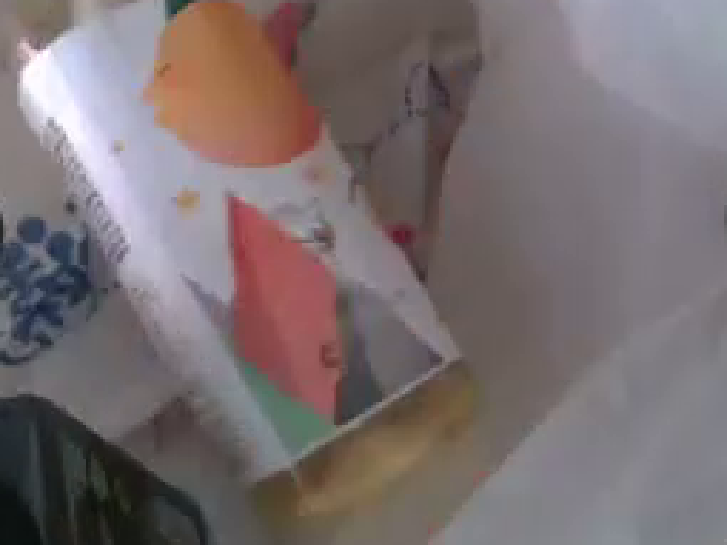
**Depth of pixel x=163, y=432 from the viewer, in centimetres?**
It's roughly 24.4 cm from the lens.

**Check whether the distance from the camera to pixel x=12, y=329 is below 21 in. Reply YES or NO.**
YES

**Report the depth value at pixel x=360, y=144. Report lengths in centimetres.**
28.0 cm.

